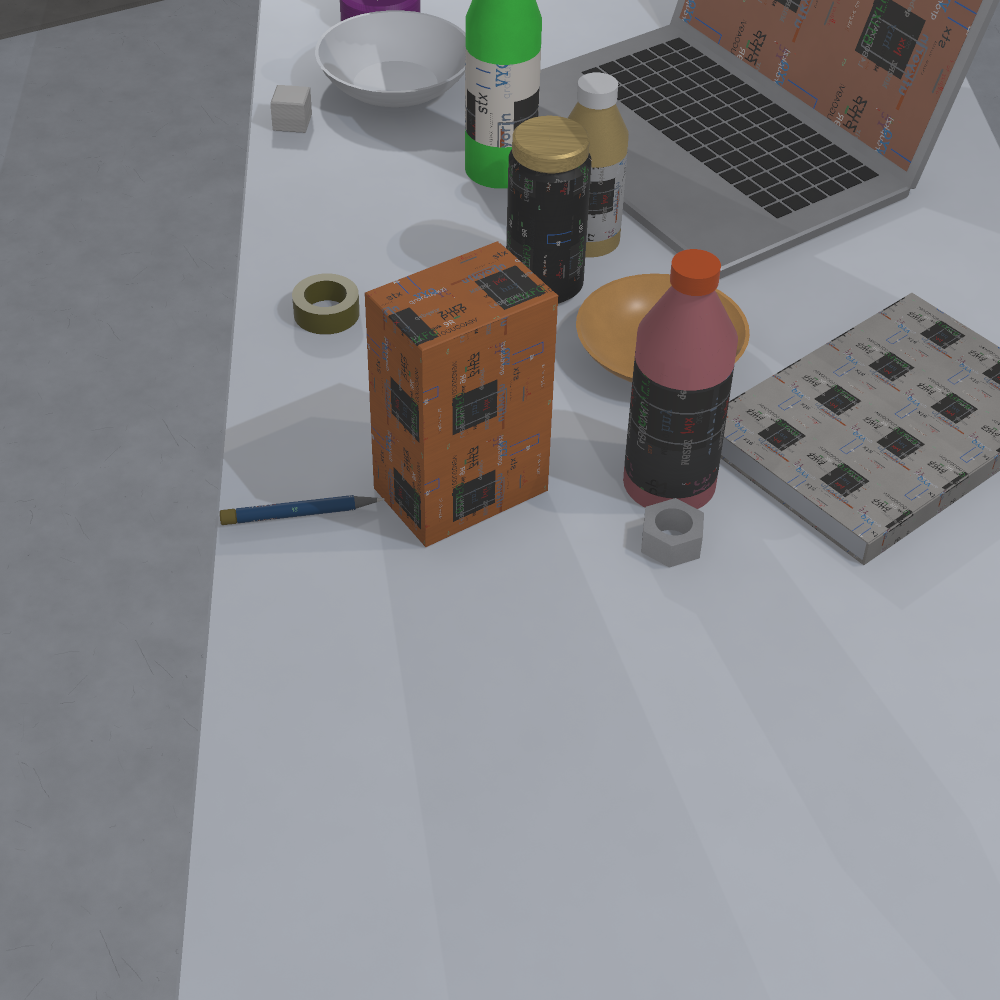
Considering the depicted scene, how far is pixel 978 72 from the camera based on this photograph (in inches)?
115.49

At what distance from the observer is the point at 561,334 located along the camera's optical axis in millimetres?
1277

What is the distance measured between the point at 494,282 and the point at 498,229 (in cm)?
33.4

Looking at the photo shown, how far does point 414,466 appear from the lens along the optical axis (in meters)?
1.080

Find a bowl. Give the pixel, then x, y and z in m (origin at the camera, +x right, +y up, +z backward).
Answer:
[393, 57], at (-0.096, 0.400, -1.543)

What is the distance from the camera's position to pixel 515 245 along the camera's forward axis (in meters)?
1.269

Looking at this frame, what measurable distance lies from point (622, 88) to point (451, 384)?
22.29 inches

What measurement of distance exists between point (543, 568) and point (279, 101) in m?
0.553

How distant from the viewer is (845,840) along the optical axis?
37.93 inches

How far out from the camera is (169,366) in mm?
2346

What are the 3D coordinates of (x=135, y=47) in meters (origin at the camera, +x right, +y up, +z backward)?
(-0.628, 0.779, -2.941)

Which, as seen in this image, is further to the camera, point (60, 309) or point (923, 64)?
point (60, 309)

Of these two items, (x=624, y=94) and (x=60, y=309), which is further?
(x=60, y=309)

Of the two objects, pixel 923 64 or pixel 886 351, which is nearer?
pixel 886 351

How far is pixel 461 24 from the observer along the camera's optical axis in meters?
1.598

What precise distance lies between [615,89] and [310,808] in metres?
0.590

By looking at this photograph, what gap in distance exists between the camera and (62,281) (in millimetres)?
2476

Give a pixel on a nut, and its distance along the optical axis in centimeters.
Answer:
(675, 521), 112.8 centimeters

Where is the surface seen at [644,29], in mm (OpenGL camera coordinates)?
(135, 440, -1598)
